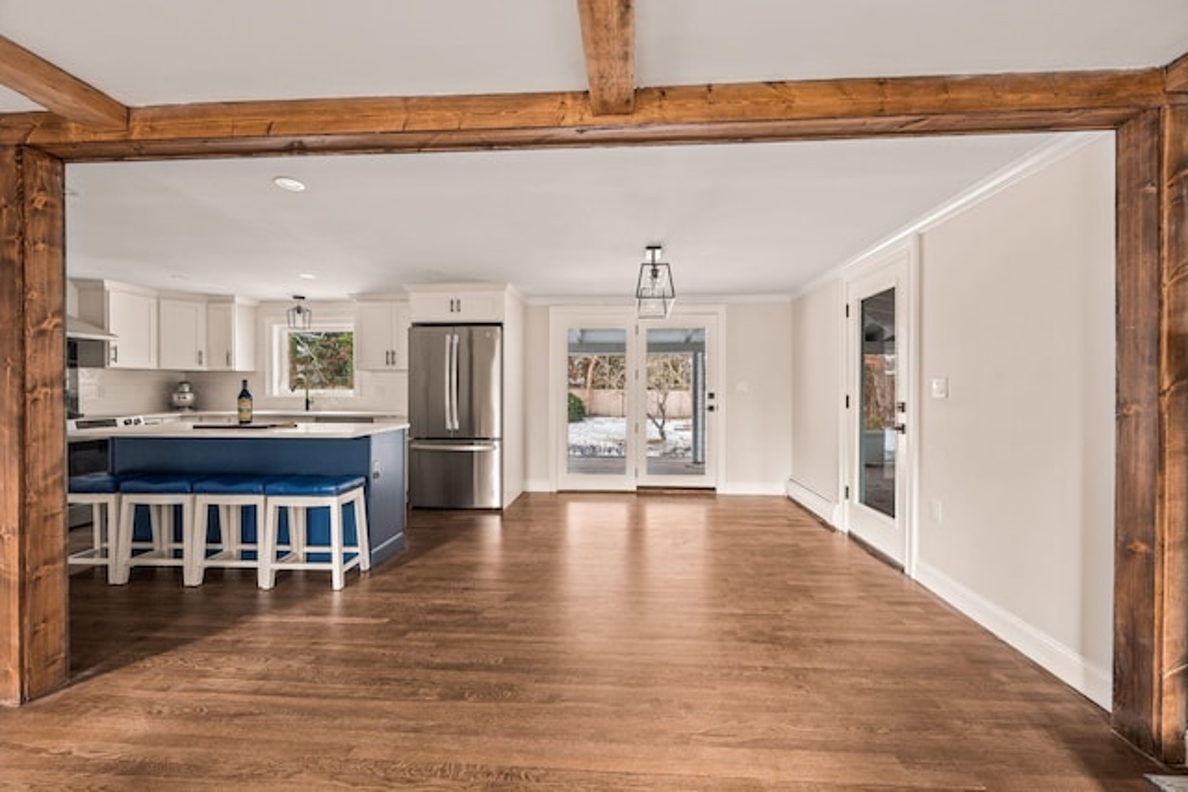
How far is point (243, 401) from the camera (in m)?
4.34
